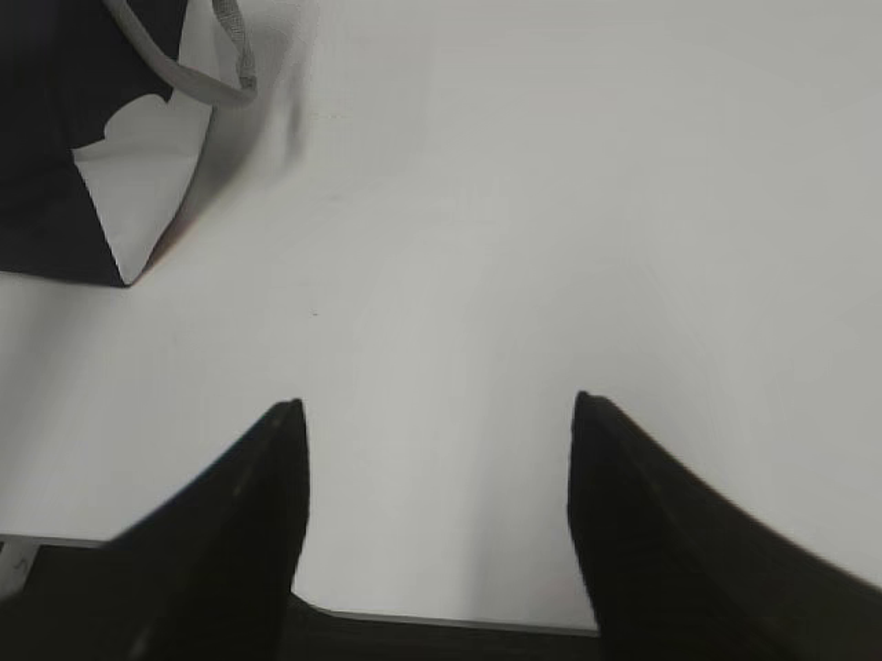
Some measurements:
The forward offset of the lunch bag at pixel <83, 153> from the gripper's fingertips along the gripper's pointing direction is 10.9 inches.
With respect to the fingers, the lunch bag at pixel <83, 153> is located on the left.
